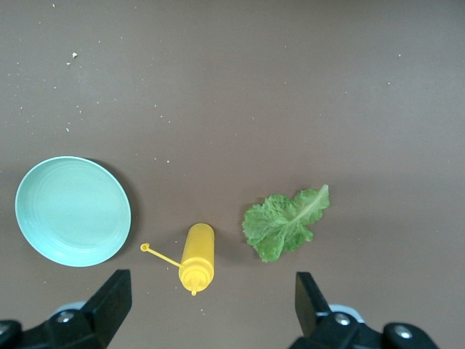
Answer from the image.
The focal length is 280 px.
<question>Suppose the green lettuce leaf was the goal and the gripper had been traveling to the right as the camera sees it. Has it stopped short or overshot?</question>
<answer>stopped short</answer>
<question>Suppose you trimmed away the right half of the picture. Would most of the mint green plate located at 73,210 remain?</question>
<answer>yes</answer>
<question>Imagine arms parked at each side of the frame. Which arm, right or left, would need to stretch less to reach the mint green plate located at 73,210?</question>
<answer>left</answer>
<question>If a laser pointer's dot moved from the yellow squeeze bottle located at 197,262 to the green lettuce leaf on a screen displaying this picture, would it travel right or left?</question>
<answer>right</answer>
